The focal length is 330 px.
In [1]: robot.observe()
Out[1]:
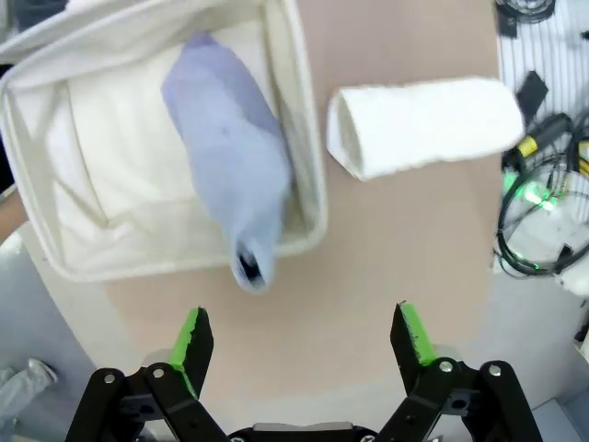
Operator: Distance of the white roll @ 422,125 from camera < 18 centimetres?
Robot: no
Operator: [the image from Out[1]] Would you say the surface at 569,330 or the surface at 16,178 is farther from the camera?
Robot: the surface at 569,330
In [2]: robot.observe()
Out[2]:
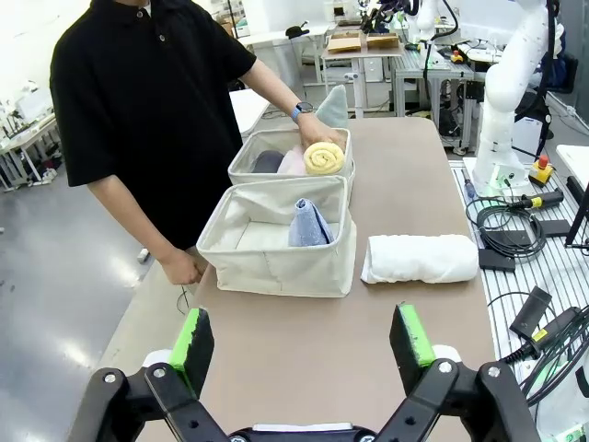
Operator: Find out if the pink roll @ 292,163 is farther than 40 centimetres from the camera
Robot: yes
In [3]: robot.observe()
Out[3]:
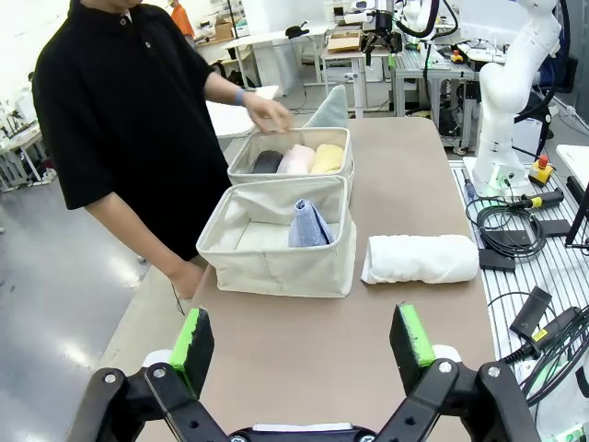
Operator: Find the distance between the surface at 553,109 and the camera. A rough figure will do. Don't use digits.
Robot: two hundred seventy centimetres
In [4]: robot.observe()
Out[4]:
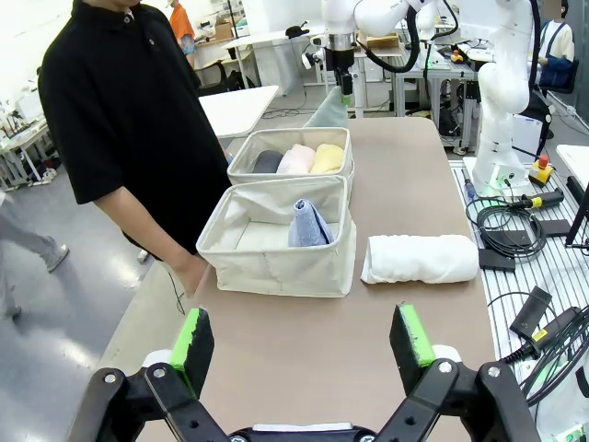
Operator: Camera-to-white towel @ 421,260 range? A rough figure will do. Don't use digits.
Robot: fifty-seven centimetres
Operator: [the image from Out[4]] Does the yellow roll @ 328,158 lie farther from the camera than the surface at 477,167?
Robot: no
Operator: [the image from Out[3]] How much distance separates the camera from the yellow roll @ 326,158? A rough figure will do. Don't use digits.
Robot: eighty-five centimetres
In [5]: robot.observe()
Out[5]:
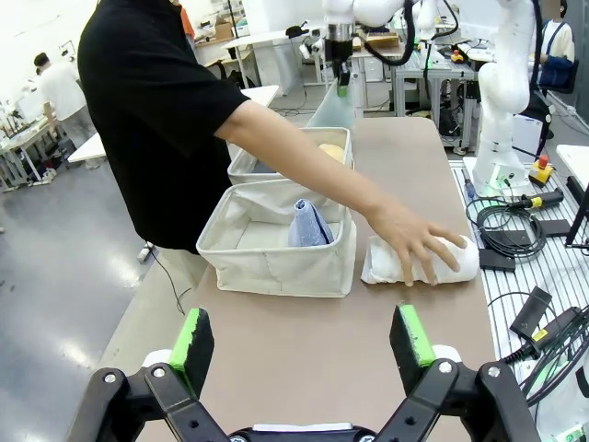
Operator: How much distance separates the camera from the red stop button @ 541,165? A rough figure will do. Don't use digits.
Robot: ninety-three centimetres
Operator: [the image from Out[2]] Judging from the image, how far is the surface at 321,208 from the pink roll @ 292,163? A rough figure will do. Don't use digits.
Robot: seventeen centimetres
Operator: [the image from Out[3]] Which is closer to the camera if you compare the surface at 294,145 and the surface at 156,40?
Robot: the surface at 156,40
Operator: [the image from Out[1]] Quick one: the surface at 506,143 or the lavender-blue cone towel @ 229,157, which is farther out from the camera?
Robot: the surface at 506,143
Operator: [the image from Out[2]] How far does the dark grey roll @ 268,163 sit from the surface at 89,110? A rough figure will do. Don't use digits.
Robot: forty-eight centimetres
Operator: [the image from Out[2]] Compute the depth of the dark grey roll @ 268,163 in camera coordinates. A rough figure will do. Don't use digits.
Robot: eighty-eight centimetres
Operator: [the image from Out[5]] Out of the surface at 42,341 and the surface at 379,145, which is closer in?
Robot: the surface at 379,145
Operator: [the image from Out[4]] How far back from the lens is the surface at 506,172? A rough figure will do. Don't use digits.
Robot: ninety-four centimetres
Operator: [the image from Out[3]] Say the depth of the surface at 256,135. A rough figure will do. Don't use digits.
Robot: ninety-two centimetres
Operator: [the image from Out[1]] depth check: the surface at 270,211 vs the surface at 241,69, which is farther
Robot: the surface at 241,69
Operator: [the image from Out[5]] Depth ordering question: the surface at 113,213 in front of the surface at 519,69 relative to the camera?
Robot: no
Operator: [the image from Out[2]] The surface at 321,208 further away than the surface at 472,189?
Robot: no
